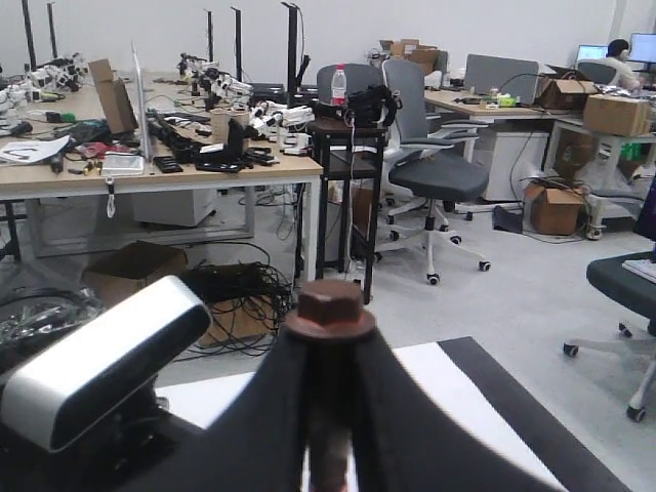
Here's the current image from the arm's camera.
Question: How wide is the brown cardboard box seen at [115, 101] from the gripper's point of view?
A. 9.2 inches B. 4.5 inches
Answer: B.

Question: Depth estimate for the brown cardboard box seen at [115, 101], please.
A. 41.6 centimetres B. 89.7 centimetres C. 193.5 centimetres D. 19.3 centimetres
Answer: C.

